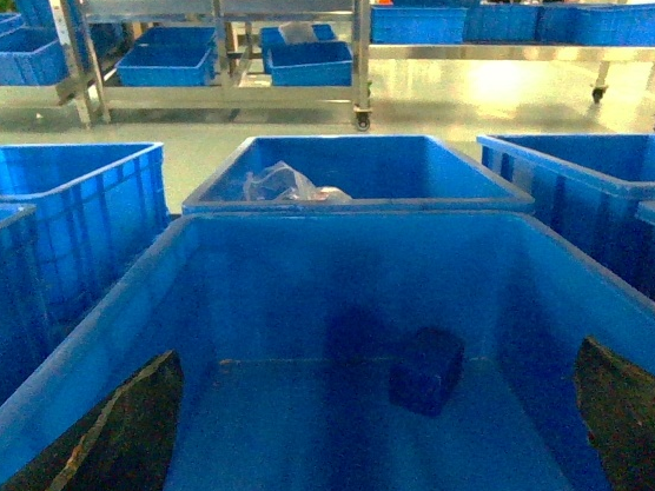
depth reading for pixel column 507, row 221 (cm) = 43.0
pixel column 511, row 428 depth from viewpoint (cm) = 39.0
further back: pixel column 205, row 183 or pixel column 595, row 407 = pixel column 205, row 183
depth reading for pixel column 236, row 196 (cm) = 64.4
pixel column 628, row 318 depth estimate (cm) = 27.3
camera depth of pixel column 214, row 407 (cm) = 42.3
